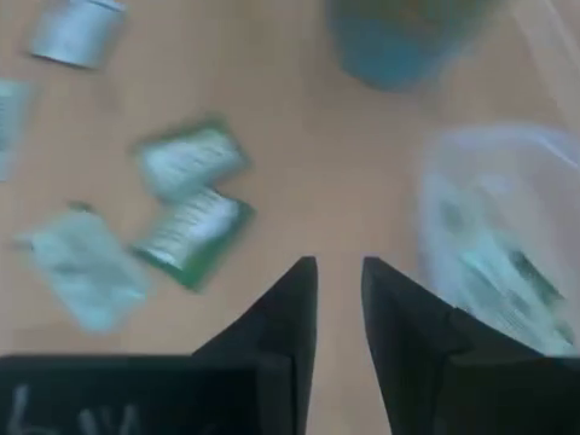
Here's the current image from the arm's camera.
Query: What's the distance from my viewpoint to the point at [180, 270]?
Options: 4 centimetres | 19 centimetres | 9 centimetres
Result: 19 centimetres
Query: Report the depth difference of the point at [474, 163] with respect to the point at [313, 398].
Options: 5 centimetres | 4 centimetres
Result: 5 centimetres
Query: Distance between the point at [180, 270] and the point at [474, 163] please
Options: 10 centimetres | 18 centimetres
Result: 18 centimetres
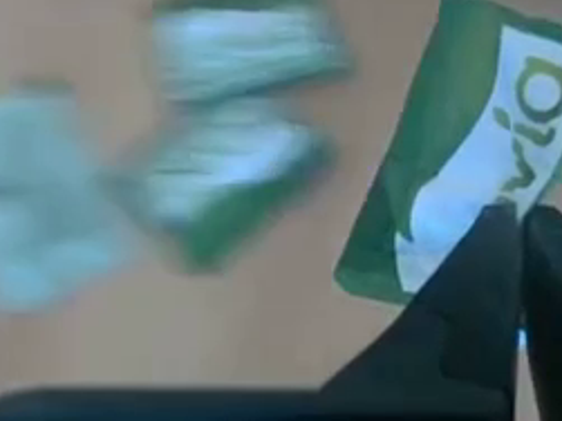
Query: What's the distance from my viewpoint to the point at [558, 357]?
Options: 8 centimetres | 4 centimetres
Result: 8 centimetres
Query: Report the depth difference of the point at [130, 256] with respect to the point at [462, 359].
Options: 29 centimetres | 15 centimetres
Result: 15 centimetres
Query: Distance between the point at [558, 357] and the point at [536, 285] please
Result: 1 centimetre
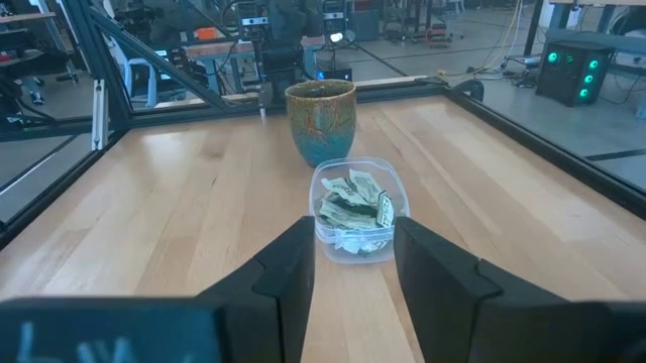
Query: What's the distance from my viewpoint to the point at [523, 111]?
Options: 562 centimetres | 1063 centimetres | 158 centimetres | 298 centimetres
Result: 298 centimetres
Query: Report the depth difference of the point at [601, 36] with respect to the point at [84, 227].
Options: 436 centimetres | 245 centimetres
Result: 245 centimetres
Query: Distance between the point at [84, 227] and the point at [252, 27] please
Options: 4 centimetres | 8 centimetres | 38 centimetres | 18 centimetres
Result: 38 centimetres
